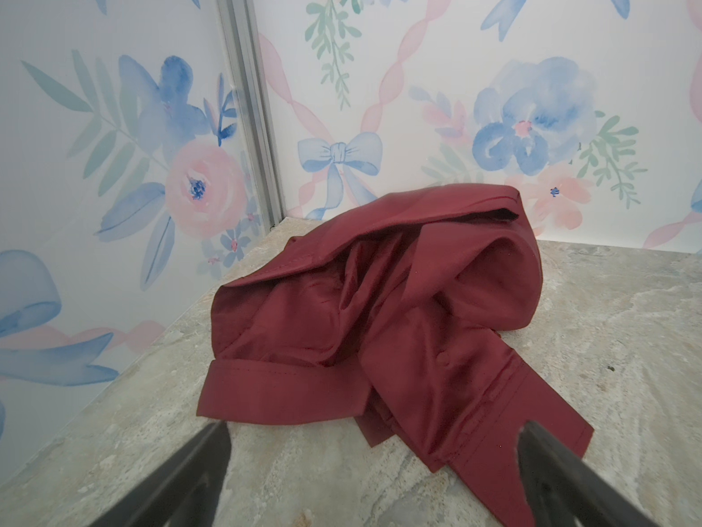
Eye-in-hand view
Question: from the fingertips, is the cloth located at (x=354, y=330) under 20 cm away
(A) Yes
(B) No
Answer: A

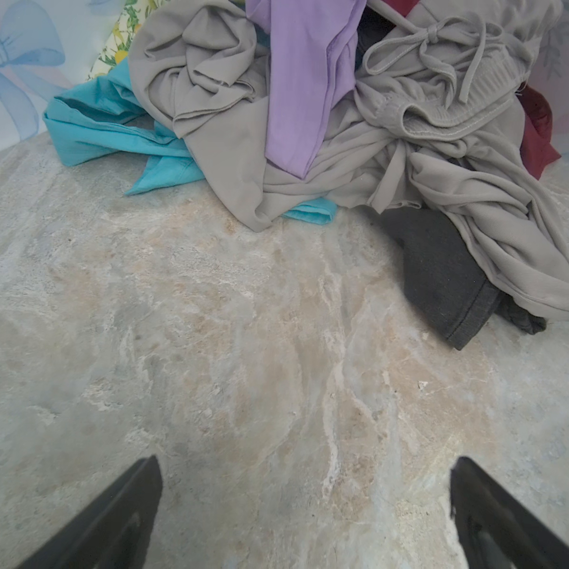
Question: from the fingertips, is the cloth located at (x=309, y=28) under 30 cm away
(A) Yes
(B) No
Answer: B

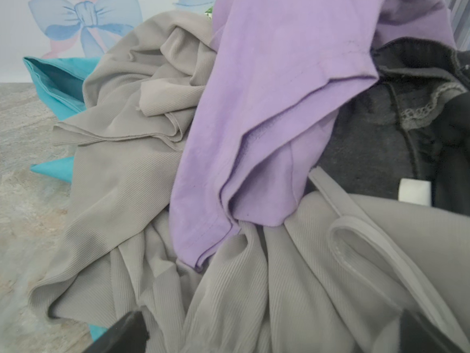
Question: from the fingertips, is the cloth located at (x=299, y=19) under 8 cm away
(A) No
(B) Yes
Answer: A

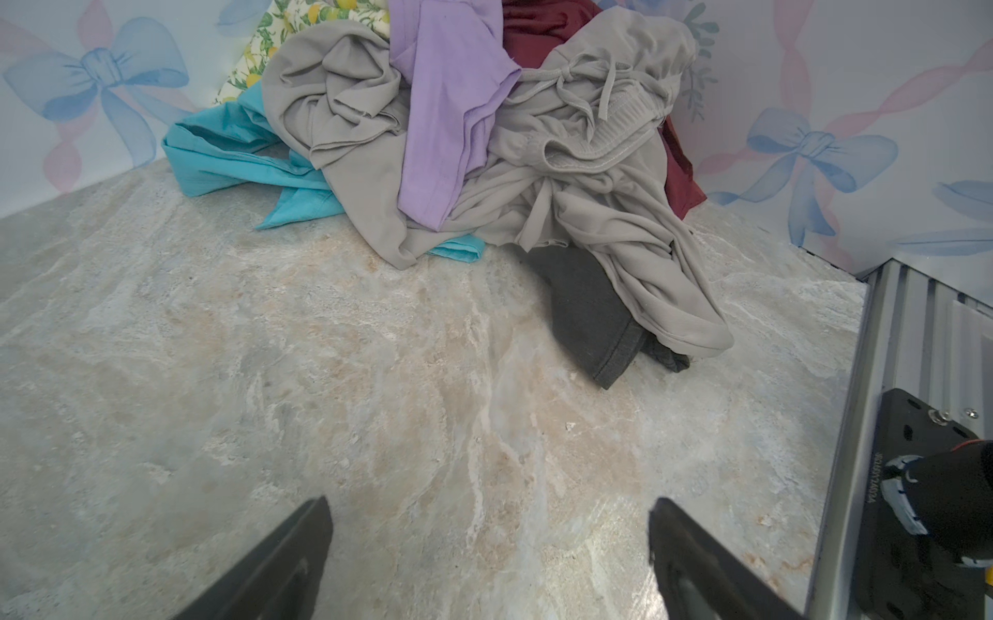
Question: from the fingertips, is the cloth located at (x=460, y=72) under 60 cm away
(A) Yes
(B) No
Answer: A

